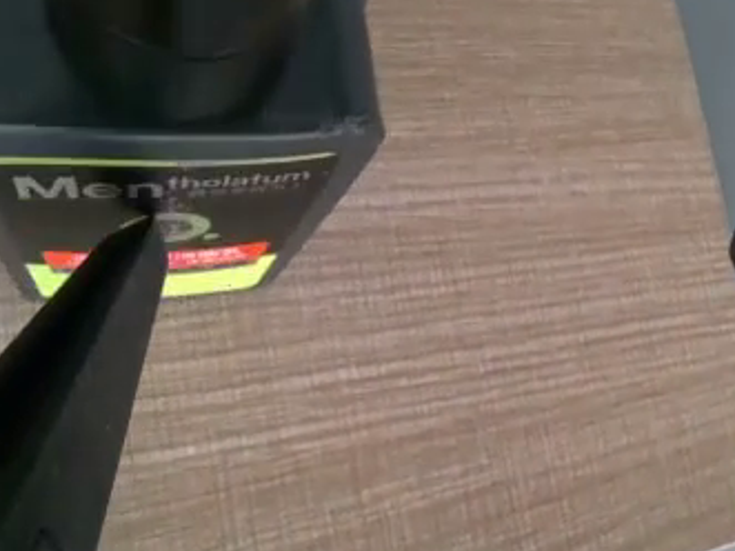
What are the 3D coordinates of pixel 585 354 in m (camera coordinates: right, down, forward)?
(0.073, 0.026, 0.239)

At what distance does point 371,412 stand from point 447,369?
28mm

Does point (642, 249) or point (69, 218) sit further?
point (642, 249)

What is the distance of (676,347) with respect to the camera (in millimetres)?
254

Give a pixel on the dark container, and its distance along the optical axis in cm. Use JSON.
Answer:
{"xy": [145, 123], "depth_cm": 9.5}

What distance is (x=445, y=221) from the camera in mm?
230

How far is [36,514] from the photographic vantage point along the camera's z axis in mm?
75

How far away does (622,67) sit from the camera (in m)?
0.270

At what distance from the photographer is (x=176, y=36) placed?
0.078 meters

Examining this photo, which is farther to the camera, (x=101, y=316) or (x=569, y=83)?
(x=569, y=83)

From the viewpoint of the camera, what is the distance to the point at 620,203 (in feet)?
0.844

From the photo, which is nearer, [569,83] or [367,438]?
[367,438]

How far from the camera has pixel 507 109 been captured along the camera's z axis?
0.809 feet

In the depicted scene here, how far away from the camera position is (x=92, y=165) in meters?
0.100

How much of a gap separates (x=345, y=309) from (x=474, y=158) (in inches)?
2.73

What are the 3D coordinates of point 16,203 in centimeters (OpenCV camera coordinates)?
(-5.2, -1.1, 10.8)

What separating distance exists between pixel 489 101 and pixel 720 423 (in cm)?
14.2

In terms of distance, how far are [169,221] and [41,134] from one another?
0.122 ft
